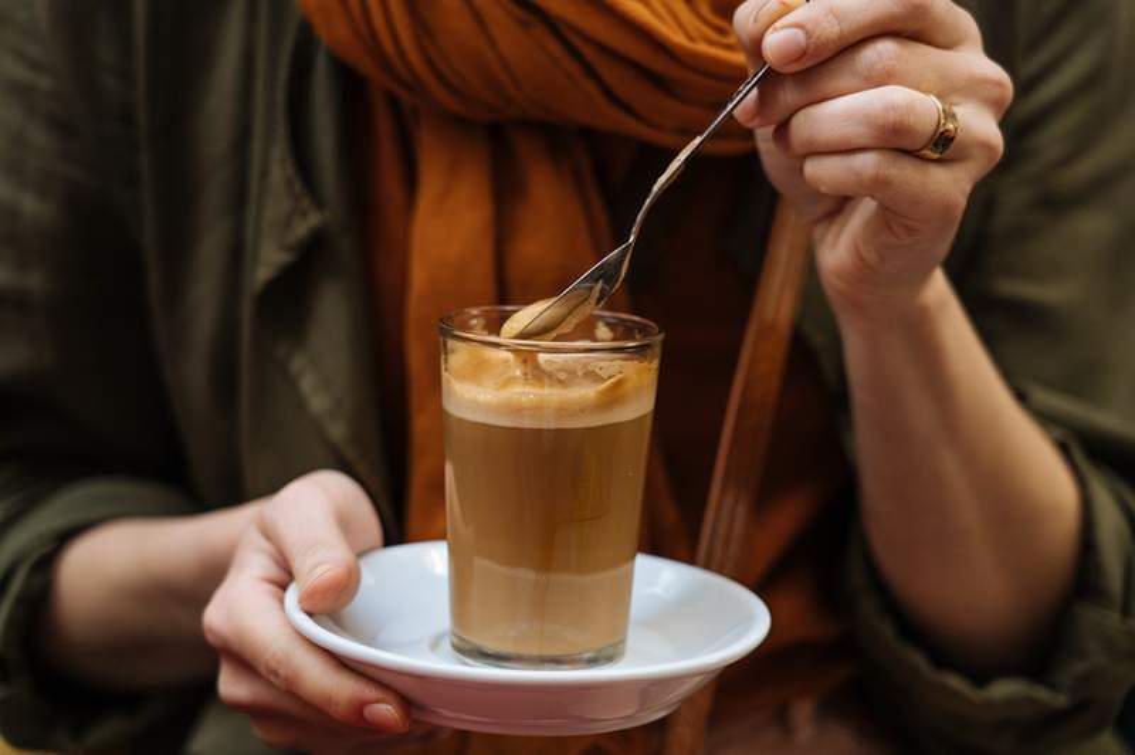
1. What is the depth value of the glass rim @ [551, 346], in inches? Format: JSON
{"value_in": 20.9}
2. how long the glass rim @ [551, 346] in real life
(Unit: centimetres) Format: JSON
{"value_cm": 6.9}
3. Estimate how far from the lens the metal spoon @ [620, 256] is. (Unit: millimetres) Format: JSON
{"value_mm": 562}
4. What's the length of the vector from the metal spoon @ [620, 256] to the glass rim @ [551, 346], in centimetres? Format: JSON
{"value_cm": 4.8}
